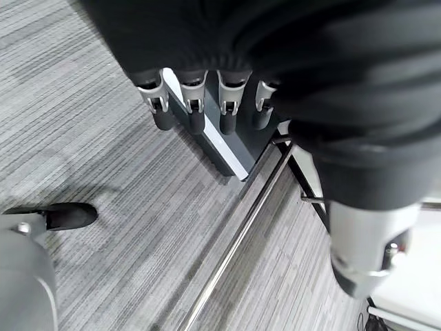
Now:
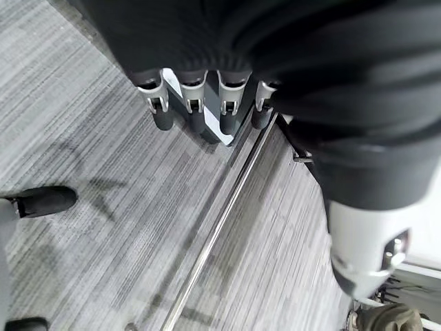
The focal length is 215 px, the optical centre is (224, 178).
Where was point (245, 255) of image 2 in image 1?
[247, 292]
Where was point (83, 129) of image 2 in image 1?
[114, 153]
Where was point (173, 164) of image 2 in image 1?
[188, 192]
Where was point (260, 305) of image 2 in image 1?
out of view
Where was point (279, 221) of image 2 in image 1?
[283, 260]
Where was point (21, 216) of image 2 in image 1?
[47, 228]
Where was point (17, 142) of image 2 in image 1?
[55, 159]
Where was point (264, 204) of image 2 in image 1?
[269, 240]
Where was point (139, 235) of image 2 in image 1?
[147, 259]
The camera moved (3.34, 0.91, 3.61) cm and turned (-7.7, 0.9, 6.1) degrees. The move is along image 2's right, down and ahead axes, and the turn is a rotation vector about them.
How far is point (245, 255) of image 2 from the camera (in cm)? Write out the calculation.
In image 1: (247, 292)
Lens distortion: small
Without the rotation = (247, 292) rotated by (7.7, -0.9, -6.1) degrees = (252, 254)
Shift in x = 252 − 245 = 7 px, too small to triangulate
Estimated depth ≈ 94.4 cm
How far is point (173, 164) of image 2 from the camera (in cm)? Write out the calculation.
In image 1: (188, 192)
Lens distortion: small
Without the rotation = (188, 192) rotated by (7.7, -0.9, -6.1) degrees = (185, 167)
Shift in x = 185 − 173 = 12 px
Pixels from centre = 185 − 224 = -39 px
Depth = (focal length × move right − pixels from centre × move ahead) / shift = (215 × 3.34 − (-39) × 3.61) / 12 = (718.1 − (-140.79)) / 12 = 858.89 / 12 = 71.6 cm
